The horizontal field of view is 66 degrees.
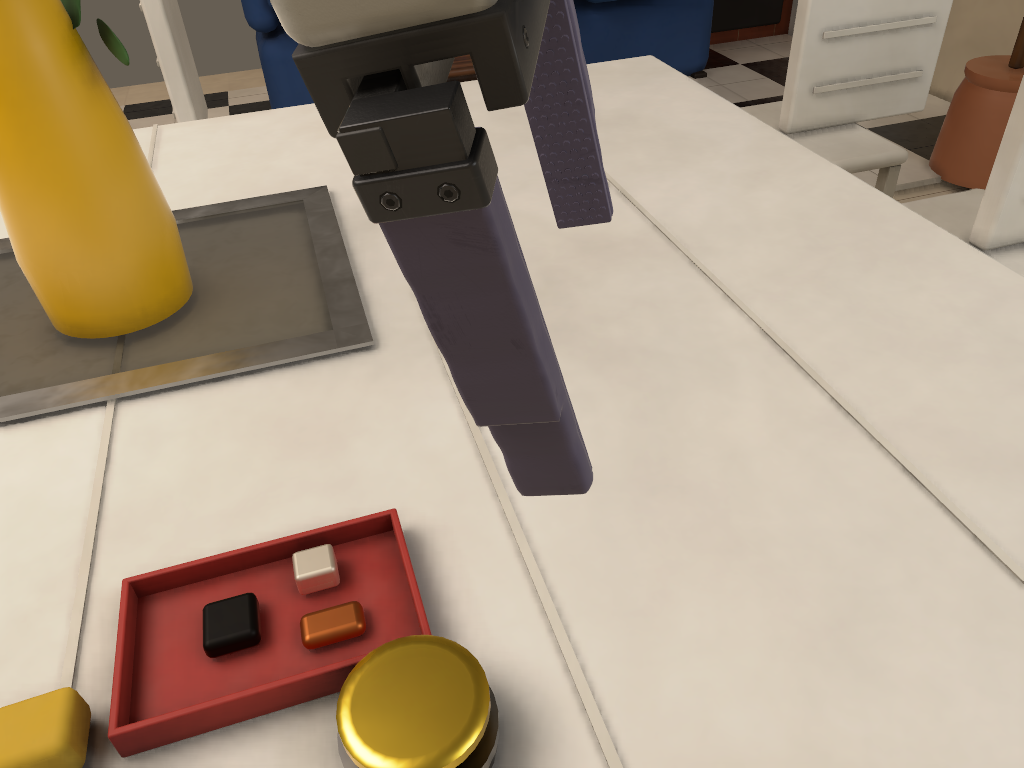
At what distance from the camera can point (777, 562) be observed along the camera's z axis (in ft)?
2.069

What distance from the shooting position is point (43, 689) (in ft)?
1.880

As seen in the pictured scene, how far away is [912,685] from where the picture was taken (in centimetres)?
54.2

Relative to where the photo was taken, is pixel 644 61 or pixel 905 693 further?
pixel 644 61

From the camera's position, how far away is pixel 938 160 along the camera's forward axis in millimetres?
2851

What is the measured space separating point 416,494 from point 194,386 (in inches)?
12.22

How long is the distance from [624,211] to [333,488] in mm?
631

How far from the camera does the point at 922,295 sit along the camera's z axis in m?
0.928

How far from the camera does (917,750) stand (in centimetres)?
50.7

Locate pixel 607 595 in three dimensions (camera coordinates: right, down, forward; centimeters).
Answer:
(7.4, 16.3, 61.4)

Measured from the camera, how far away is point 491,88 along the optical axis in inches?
6.44

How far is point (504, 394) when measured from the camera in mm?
212

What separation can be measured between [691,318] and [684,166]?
0.442m

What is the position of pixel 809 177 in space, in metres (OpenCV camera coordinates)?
(0.450, -0.312, 1.202)

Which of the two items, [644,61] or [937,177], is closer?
[644,61]

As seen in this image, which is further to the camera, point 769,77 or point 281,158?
point 769,77

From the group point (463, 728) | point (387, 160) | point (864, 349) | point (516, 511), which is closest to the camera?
point (387, 160)

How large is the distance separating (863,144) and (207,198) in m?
1.569

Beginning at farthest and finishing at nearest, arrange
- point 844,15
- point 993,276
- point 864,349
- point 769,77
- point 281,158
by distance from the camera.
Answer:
point 769,77 → point 844,15 → point 281,158 → point 993,276 → point 864,349

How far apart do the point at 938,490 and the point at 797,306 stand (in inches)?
12.00

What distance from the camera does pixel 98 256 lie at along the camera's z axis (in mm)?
862

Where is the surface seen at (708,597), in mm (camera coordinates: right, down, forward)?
(150, 163, 608)

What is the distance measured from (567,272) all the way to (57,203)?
22.62 inches
